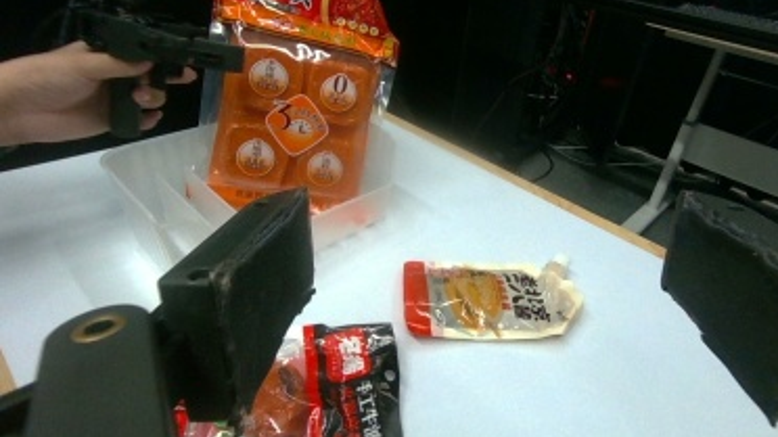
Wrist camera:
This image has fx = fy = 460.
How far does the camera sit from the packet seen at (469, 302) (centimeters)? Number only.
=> 38.7
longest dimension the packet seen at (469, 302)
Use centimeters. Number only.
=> 16.0
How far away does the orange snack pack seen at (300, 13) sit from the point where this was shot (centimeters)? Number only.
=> 44.9
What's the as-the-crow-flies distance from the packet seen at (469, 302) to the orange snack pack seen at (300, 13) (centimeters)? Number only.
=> 32.3
